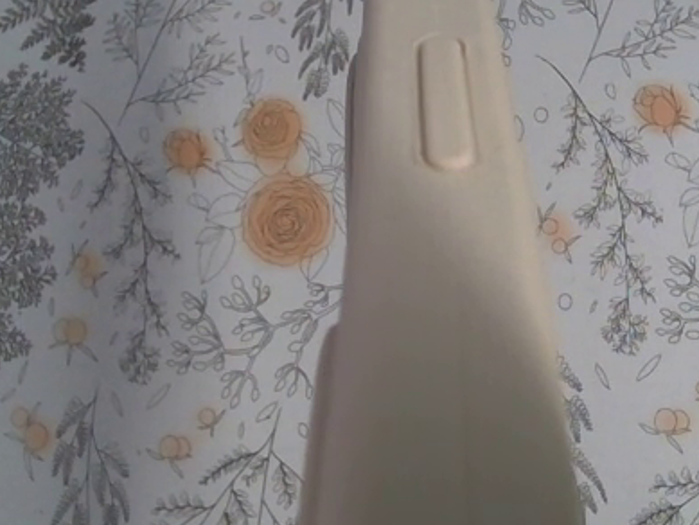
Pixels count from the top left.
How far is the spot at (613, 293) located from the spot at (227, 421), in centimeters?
roughly 17 cm
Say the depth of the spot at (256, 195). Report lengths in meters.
roughly 0.34 m
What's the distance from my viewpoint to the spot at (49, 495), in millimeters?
roughly 340 mm
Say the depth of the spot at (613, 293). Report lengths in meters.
roughly 0.31 m
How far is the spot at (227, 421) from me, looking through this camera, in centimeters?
roughly 33 cm
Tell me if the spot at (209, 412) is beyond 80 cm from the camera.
no
